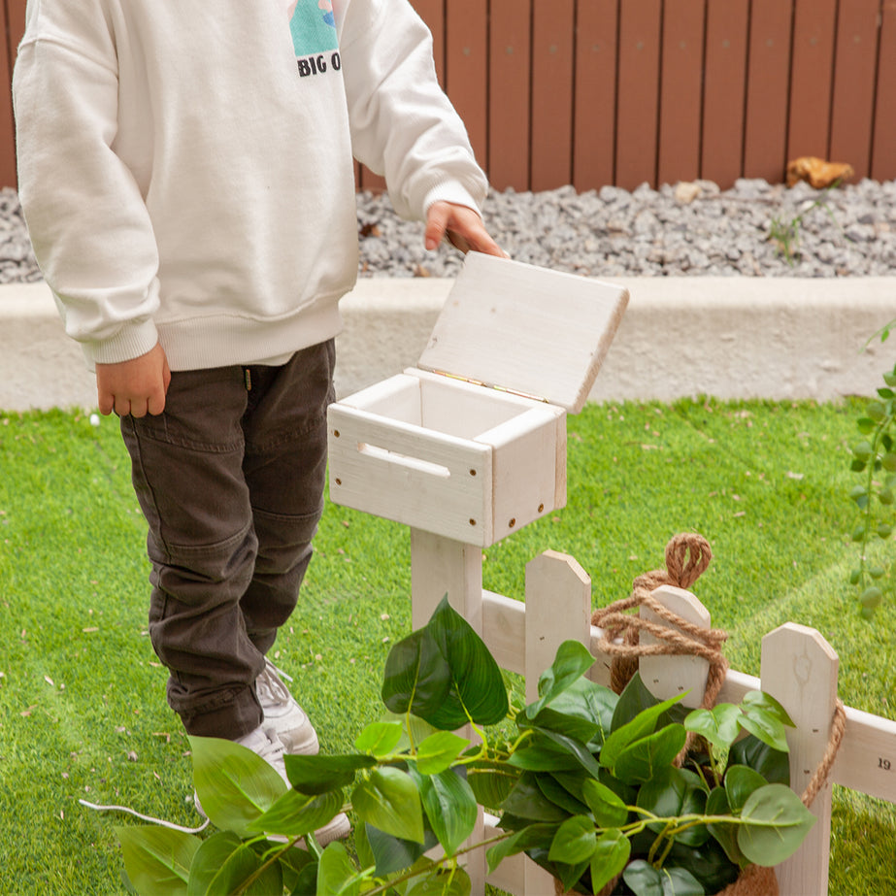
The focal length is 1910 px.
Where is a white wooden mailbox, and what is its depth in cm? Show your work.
Pixel: (478, 407)
Endpoints: (381, 514), (588, 279)
Span in pixels = √((588 − 381)² + (514 − 279)²) = 313 px
True span ≈ 31.1 cm
Depth = focal length × true span ÷ span in pixels = 1910 × 31.1 ÷ 313 = 189.8 cm
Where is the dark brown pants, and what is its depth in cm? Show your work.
Pixel: (229, 523)
Endpoints: (200, 733), (255, 366)
Span in pixels = √((255 − 200)² + (733 − 366)²) = 371 px
True span ≈ 41.5 cm
Depth = focal length × true span ÷ span in pixels = 1910 × 41.5 ÷ 371 = 213.7 cm
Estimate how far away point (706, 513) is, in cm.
297.4
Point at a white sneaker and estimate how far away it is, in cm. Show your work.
Pixel: (275, 759)
Endpoints: (244, 736), (343, 839)
Span in pixels = √((343 − 244)² + (839 − 736)²) = 143 px
True span ≈ 16.6 cm
Depth = focal length × true span ÷ span in pixels = 1910 × 16.6 ÷ 143 = 221.7 cm
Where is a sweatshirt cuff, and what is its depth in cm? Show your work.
Pixel: (123, 344)
Endpoints: (87, 357), (157, 331)
Span in pixels = √((157 − 87)² + (357 − 331)²) = 75 px
True span ≈ 7.6 cm
Depth = focal length × true span ÷ span in pixels = 1910 × 7.6 ÷ 75 = 193.5 cm
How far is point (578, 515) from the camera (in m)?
2.99
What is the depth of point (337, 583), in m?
2.81
